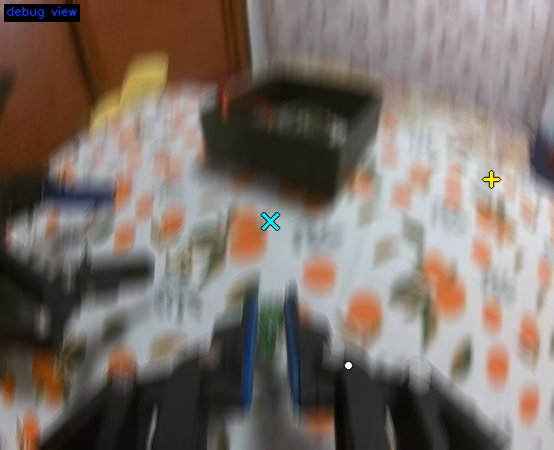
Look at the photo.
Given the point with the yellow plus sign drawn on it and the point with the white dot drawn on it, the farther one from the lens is the point with the yellow plus sign drawn on it.
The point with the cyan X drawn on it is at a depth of 20.3 cm.
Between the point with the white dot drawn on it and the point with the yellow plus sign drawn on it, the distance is 27.7 cm.
